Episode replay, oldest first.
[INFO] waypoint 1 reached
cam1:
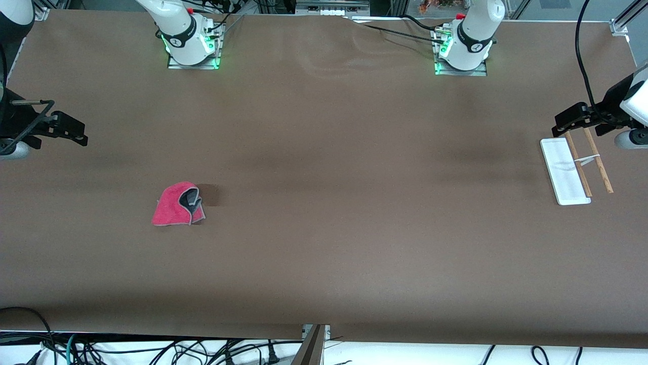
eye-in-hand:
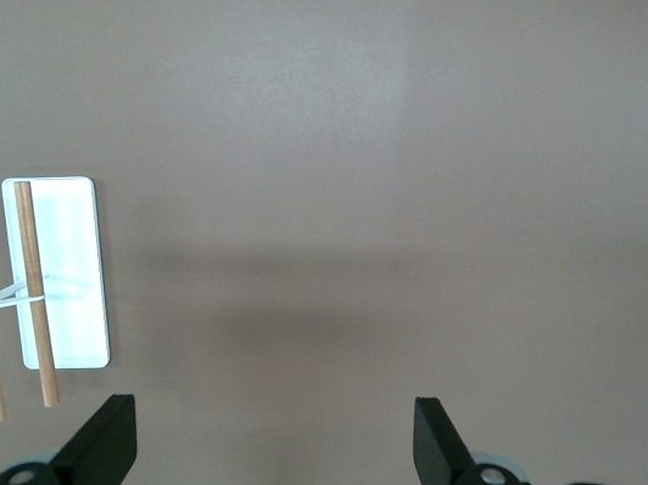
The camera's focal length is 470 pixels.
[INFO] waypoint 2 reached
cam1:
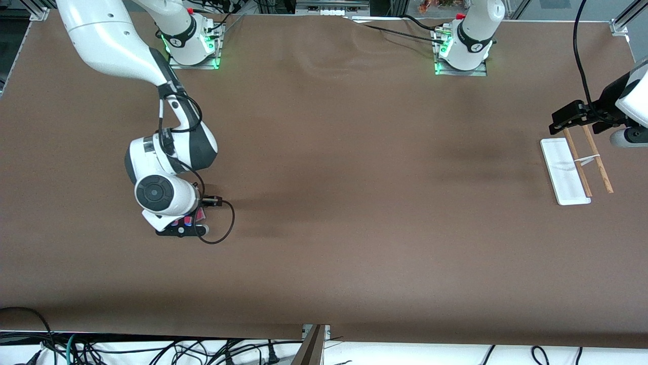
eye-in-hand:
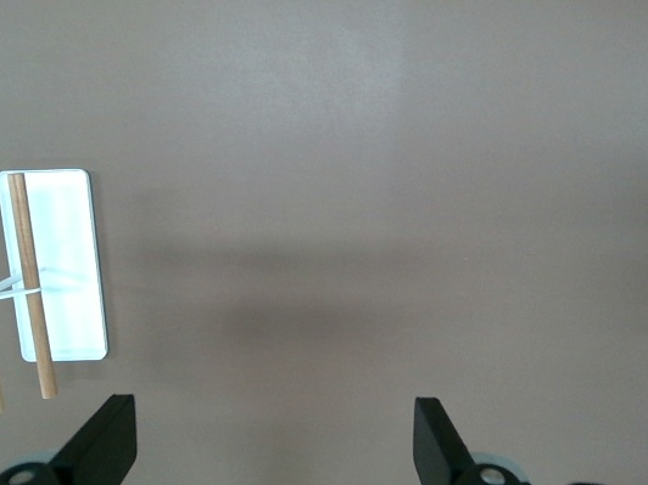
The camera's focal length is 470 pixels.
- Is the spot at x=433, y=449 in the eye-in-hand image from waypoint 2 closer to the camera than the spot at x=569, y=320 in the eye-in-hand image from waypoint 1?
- yes
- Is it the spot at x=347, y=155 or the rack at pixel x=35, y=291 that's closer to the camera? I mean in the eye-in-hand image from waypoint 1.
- the rack at pixel x=35, y=291
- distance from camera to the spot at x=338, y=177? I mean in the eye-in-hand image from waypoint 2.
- around 0.562 m
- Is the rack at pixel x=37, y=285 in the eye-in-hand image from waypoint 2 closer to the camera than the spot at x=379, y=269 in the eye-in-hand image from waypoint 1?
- yes
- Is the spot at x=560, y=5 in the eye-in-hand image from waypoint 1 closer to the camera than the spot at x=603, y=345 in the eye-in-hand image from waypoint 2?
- yes
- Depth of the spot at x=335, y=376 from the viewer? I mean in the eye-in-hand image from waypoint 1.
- around 0.612 m
